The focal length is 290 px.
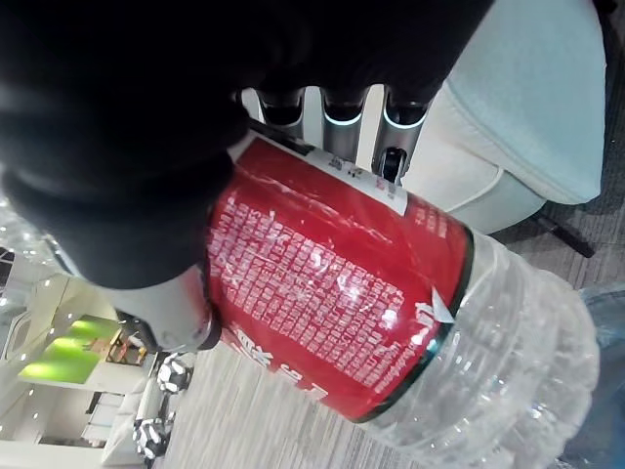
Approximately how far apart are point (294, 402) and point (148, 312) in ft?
4.633

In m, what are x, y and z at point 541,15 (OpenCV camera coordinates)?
(0.336, -0.324, 0.407)

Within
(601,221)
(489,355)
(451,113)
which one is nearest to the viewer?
(489,355)

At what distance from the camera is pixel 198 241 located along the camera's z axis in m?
0.064

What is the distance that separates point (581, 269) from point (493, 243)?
2.140 feet

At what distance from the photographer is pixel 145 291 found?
64 millimetres

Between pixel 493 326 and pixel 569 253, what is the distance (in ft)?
2.242

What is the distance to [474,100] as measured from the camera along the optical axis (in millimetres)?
332

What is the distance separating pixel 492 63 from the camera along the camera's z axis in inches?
13.76

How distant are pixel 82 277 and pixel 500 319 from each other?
0.309 feet

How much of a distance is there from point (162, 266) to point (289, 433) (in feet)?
4.737

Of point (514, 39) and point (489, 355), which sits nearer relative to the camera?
point (489, 355)

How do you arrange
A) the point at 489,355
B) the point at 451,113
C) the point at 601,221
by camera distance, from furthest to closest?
the point at 601,221 > the point at 451,113 > the point at 489,355

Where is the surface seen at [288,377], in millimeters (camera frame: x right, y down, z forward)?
(-4, 37, 83)

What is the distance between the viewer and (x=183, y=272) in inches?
2.57

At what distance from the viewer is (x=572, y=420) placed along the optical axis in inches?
2.98

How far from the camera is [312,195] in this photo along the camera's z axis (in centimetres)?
7.6

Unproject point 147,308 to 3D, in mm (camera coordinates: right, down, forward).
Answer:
(-36, 15, 68)

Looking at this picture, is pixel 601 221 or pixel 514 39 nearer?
pixel 514 39

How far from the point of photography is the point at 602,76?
446 mm

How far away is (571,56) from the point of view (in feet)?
1.376

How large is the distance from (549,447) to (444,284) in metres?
0.053

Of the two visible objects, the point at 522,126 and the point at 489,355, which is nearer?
the point at 489,355
